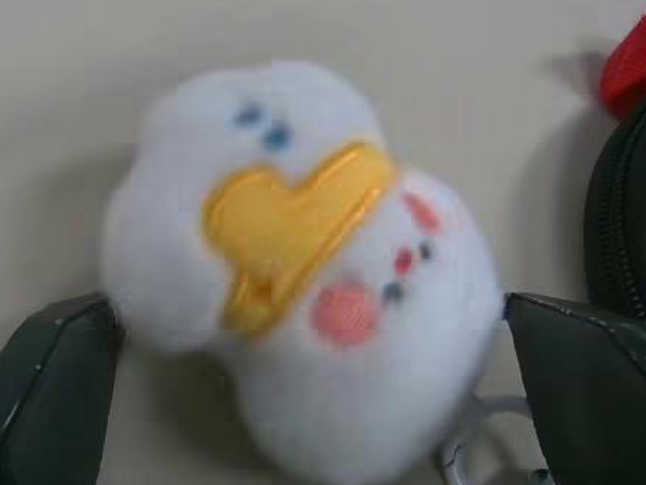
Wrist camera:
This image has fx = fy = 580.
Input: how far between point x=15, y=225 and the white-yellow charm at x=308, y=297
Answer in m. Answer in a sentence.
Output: The estimated distance from the white-yellow charm at x=308, y=297 to point x=15, y=225 is 0.066m.
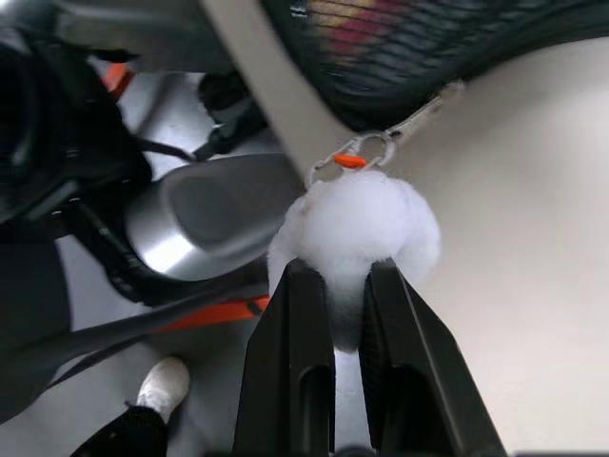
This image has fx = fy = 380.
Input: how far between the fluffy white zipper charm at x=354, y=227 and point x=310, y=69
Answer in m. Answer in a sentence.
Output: The estimated distance from point x=310, y=69 to the fluffy white zipper charm at x=354, y=227 is 0.102m.
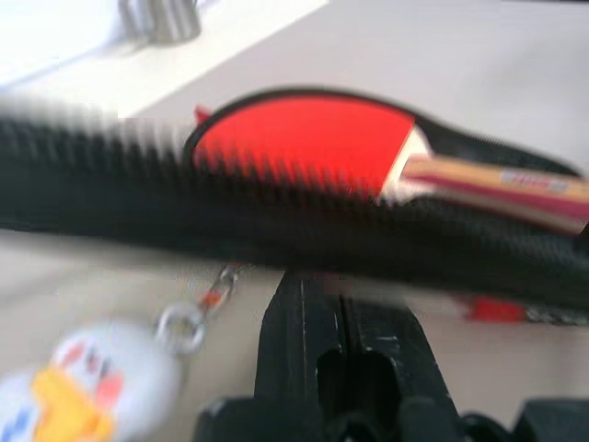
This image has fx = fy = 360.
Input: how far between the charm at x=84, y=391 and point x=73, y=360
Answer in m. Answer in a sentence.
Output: The estimated distance from point x=73, y=360 to the charm at x=84, y=391 is 0.015m.
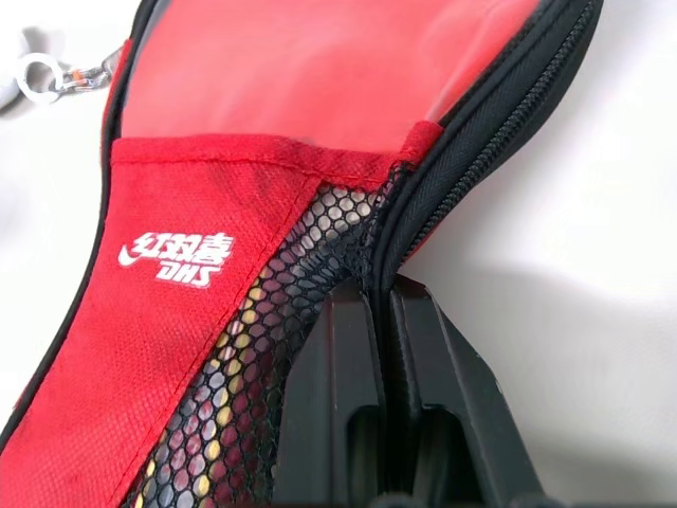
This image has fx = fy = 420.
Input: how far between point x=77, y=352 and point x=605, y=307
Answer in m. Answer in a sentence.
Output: The estimated distance from point x=605, y=307 to point x=77, y=352 is 0.142m.
